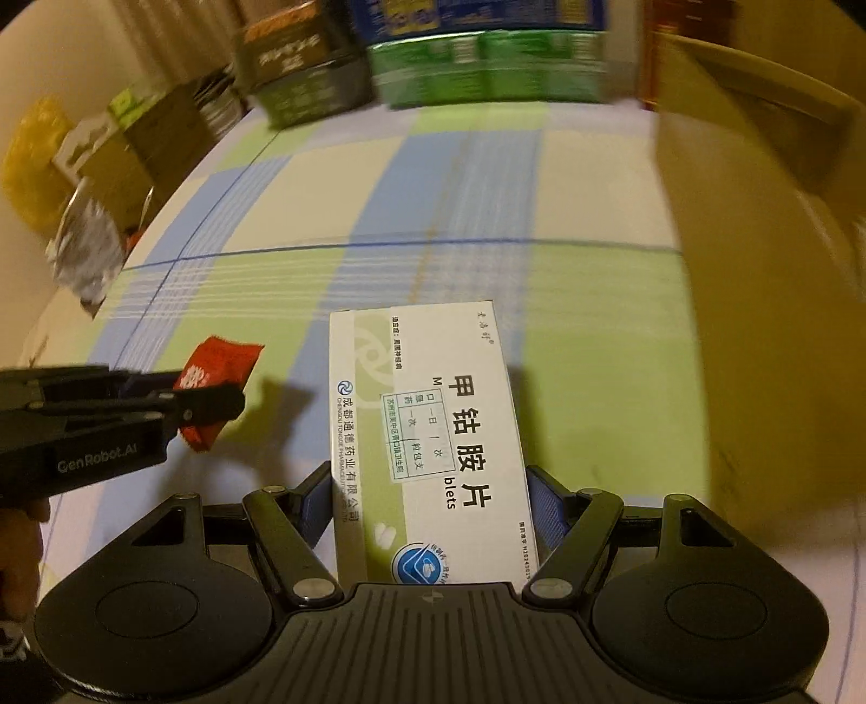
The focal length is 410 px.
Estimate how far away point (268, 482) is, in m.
0.217
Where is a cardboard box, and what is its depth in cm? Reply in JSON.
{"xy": [431, 497], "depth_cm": 12.7}
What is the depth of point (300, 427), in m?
0.232
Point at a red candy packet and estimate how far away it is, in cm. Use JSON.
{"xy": [217, 360], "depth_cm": 19.1}
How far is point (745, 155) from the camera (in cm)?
11.2
